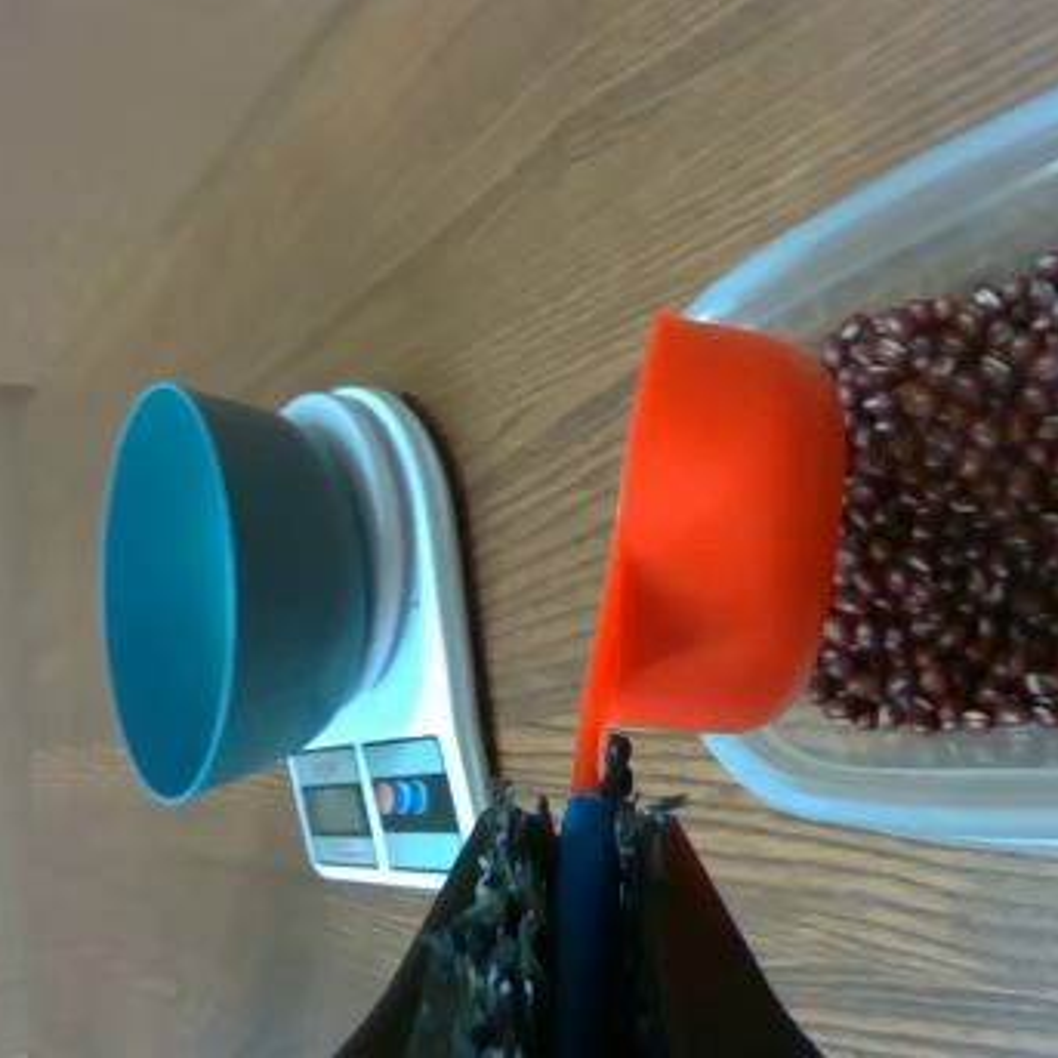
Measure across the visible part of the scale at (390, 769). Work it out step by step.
Real size: about 21.2 cm
Opposite edges: (380, 392), (389, 883)
Size in pixels = sqrt((389 - 380)^2 + (883 - 392)^2) = 491 px
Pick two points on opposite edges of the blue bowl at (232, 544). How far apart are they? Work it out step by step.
Real size: about 13.7 cm
Opposite edges: (235, 405), (235, 775)
Size in pixels = 775 - 405 = 370 px
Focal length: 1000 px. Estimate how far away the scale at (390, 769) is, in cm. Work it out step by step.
Depth = focal length * real size / size in pixels = 1000 * 21.2 / 491 = 43.2 cm
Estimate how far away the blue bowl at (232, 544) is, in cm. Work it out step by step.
Depth = focal length * real size / size in pixels = 1000 * 13.7 / 370 = 37.0 cm
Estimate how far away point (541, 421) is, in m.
0.382
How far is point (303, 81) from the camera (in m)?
0.553
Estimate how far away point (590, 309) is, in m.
0.362
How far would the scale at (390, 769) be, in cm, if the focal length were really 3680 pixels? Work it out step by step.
Depth = focal length * real size / size in pixels = 3680 * 21.2 / 491 = 158.9 cm
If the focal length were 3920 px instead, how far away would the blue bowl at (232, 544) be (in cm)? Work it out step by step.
Depth = focal length * real size / size in pixels = 3920 * 13.7 / 370 = 145.1 cm
